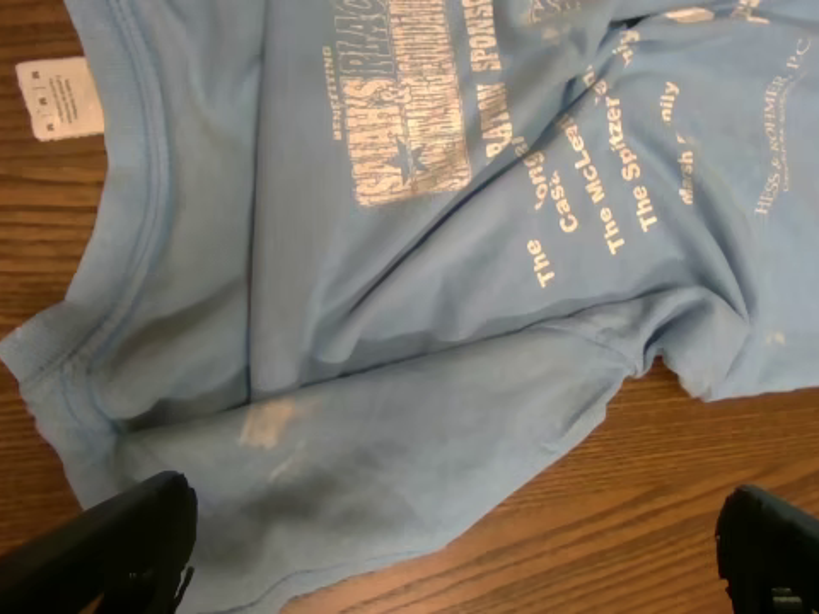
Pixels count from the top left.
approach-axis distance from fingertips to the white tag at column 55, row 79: 13.7 cm
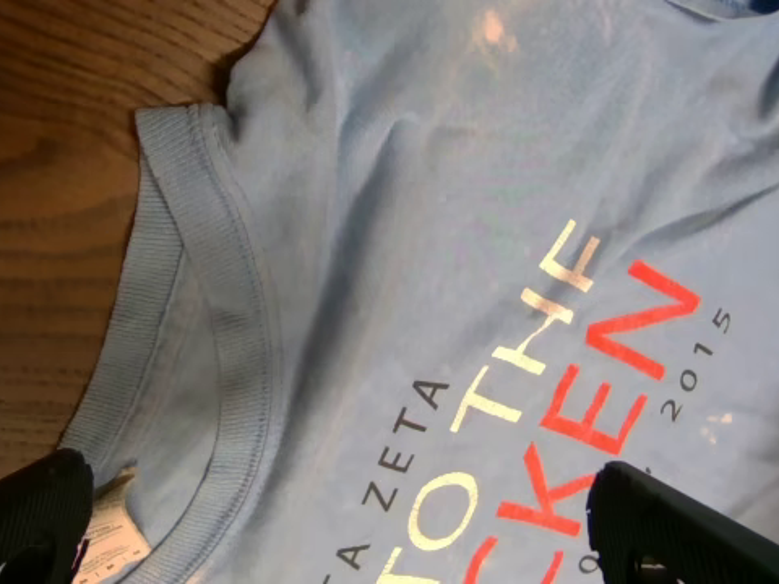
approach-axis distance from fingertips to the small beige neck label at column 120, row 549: 4.9 cm
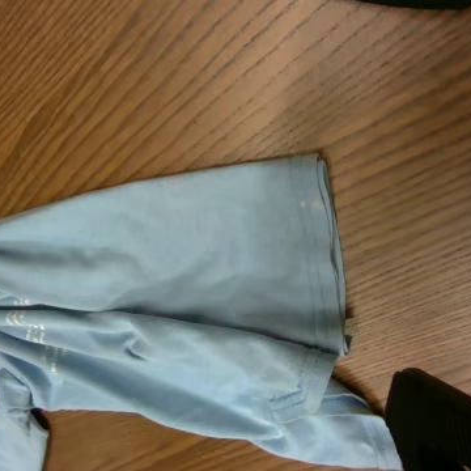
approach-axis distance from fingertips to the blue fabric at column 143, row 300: 20.0 cm
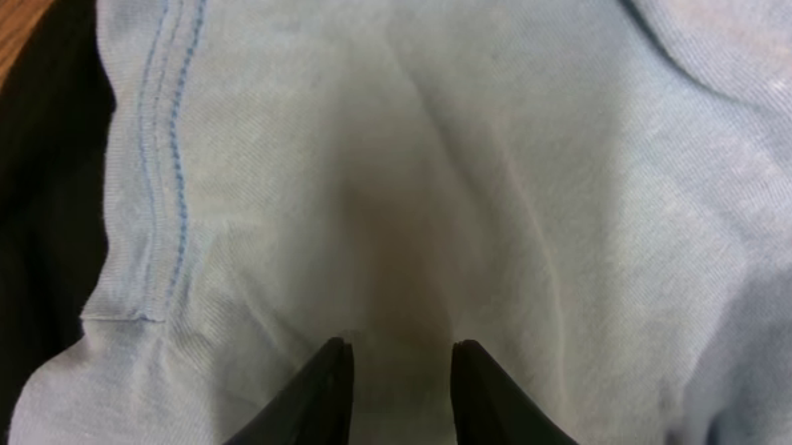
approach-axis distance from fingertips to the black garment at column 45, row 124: 2.7 cm
